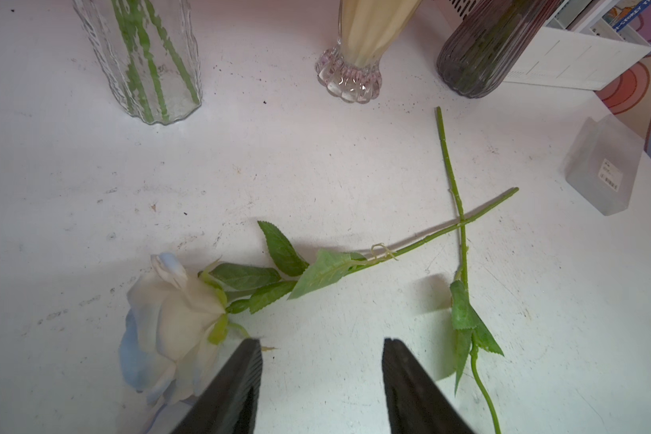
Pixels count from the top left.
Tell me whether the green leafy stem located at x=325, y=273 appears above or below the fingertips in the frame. The green leafy stem located at x=325, y=273 appears above the fingertips in the frame.
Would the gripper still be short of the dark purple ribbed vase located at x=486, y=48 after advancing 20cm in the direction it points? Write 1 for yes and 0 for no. 1
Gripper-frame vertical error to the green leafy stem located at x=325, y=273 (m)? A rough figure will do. You'd move 0.04m down.
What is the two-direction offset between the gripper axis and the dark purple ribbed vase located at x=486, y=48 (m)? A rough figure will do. It's 0.23m right and 0.10m up.
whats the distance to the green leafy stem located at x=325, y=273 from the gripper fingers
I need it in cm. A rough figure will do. The gap is 10cm.
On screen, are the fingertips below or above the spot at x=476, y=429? The fingertips appear above the spot at x=476, y=429 in the shot.
